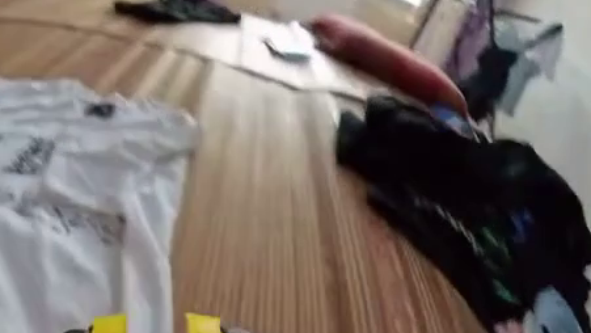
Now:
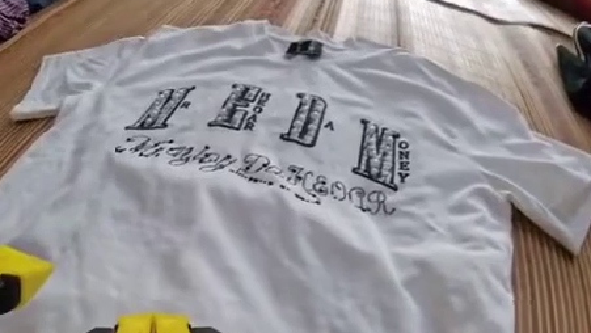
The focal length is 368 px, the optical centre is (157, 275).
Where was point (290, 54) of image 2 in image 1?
[87, 113]
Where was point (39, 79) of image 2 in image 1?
out of view
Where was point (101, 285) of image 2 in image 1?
out of view
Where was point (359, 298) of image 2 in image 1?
[80, 300]
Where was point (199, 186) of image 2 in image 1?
out of view
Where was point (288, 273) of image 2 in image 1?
[32, 282]
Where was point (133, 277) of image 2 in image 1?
out of view
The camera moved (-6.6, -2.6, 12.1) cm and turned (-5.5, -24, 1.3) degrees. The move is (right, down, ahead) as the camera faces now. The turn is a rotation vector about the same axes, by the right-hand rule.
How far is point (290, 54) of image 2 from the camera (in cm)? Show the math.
Same point in image 1: (87, 113)
Lens distortion: too large to triangulate
Depth ≈ 43.4 cm
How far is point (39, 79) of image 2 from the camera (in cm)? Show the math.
Same point in image 1: out of view, so can't triangulate
Depth ≈ 52.7 cm
